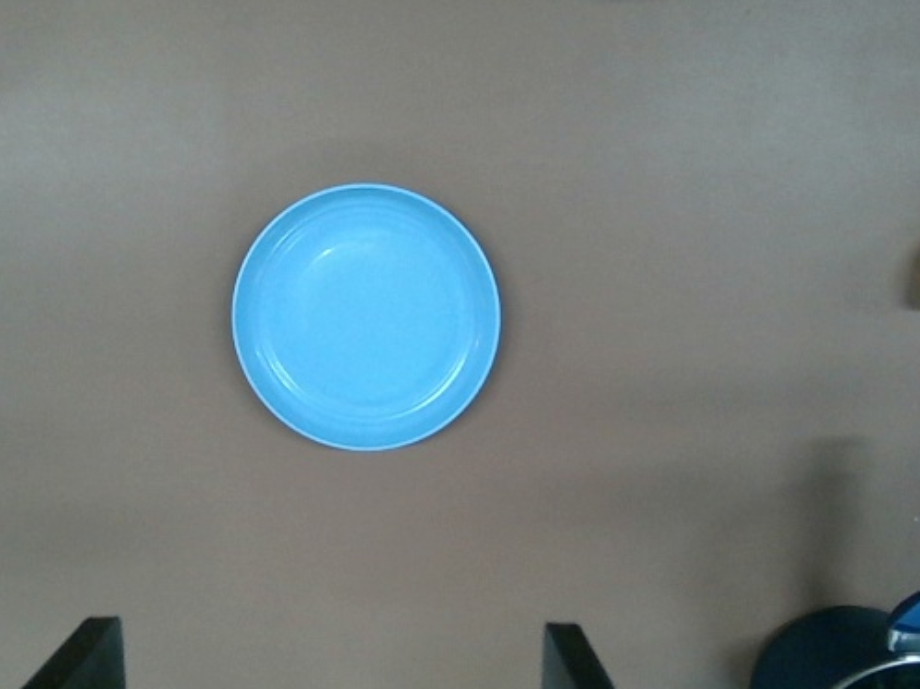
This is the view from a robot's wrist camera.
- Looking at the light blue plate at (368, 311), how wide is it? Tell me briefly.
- Around 200 millimeters, I'd say.
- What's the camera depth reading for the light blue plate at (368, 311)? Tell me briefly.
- Estimated at 547 millimeters.
